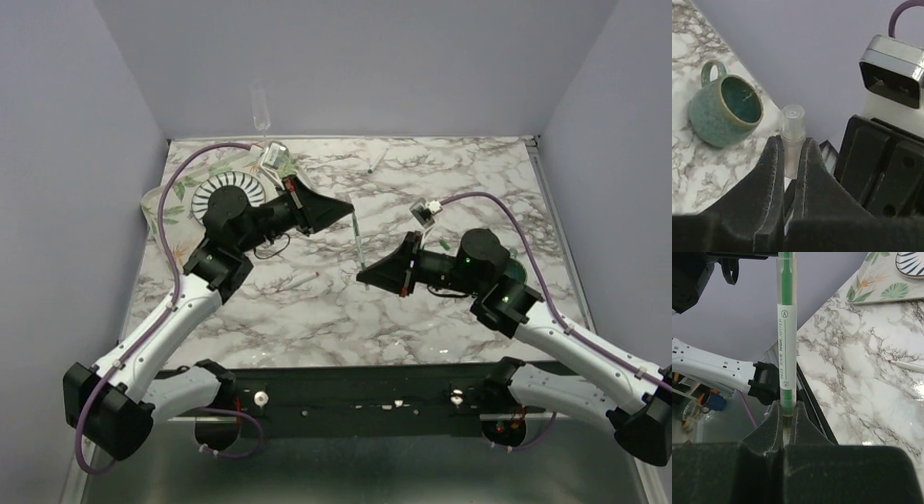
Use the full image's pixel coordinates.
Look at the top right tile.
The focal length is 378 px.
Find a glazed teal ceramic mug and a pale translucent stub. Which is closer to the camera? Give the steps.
Glazed teal ceramic mug: pixel (726, 111), depth: about 55.5 cm
Pale translucent stub: pixel (792, 121), depth: about 14.5 cm
Comparison: 14.5 < 55.5
Answer: pale translucent stub
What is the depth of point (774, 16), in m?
0.806
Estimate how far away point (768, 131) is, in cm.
75.5
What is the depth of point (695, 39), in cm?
72.4
